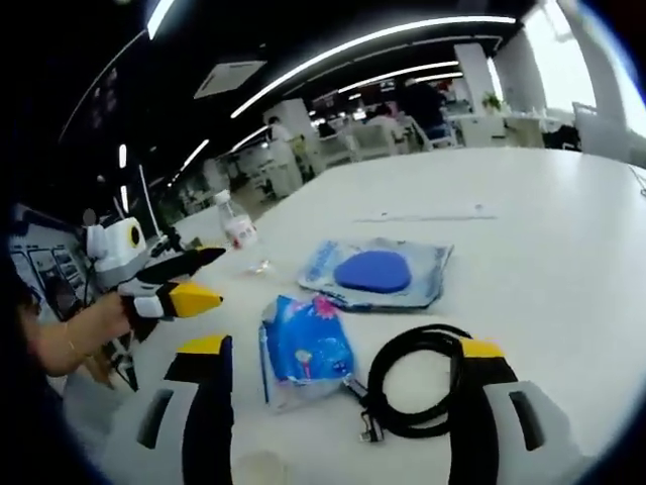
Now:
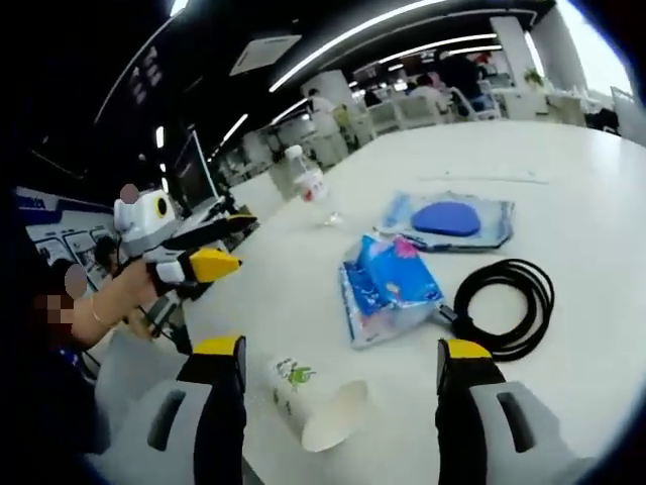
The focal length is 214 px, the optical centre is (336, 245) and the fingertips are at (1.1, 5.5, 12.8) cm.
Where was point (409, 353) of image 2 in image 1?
[320, 423]
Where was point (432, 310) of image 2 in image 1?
[341, 384]
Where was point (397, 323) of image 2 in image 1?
[306, 394]
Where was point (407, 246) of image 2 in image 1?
[325, 305]
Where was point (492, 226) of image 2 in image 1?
[423, 280]
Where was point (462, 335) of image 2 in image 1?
[374, 412]
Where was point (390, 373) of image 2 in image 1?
[301, 440]
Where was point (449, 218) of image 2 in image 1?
[375, 272]
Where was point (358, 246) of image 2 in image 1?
[274, 305]
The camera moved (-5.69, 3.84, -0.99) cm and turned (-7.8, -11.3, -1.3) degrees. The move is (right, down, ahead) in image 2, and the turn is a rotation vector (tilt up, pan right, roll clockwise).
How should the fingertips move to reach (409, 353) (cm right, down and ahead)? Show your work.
Match in image 1: (320, 423)
Lens distortion: too large to triangulate
Depth by eye ≈ 17.4 cm
Right of the camera ≈ 6.8 cm
Down from the camera ≈ 10.1 cm
From the fingertips = (right, down, depth) − fingertips = (6.8, 10.1, 17.4) − (1.1, 5.5, 12.8) = (5.7, 4.6, 4.6) cm
Is that point where the fingertips would close? no
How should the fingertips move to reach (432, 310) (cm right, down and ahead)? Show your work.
Match in image 1: (341, 384)
Lens distortion: too large to triangulate
Depth by eye ≈ 18.0 cm
Right of the camera ≈ 9.0 cm
Down from the camera ≈ 6.1 cm
From the fingertips = (right, down, depth) − fingertips = (9.0, 6.1, 18.0) − (1.1, 5.5, 12.8) = (7.9, 0.6, 5.2) cm
Is that point where the fingertips would close? no
